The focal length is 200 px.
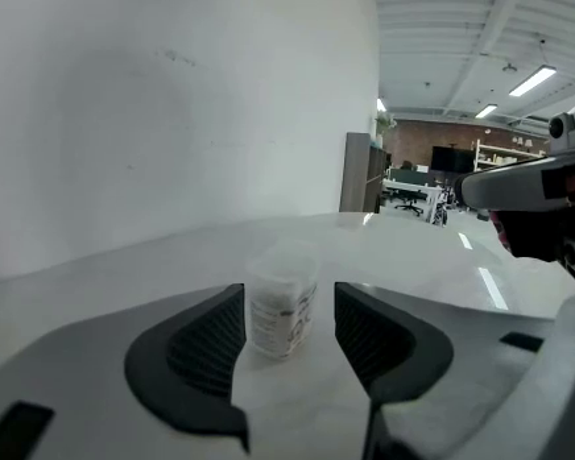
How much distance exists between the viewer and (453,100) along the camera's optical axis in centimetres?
283.5

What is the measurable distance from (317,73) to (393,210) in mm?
4065

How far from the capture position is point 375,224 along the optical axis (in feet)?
1.646

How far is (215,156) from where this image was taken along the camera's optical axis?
1.218ft

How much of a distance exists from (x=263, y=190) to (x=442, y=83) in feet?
14.398

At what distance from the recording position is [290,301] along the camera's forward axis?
13.1 cm

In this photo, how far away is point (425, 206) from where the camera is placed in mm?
3807

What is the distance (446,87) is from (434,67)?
939 millimetres

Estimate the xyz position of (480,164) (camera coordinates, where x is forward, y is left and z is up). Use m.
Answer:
(3.479, -4.711, 1.369)

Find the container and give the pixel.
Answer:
[280, 313]

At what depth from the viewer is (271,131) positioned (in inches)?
19.06

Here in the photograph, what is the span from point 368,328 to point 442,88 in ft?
16.005

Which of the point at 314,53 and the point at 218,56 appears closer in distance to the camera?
the point at 218,56

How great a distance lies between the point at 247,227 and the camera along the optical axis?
1.460 feet

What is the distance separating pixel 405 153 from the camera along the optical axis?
13.142 feet

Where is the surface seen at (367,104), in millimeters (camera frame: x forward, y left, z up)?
(1226, -601, 916)

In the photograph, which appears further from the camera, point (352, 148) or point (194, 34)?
point (352, 148)

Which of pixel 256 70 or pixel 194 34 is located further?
pixel 256 70
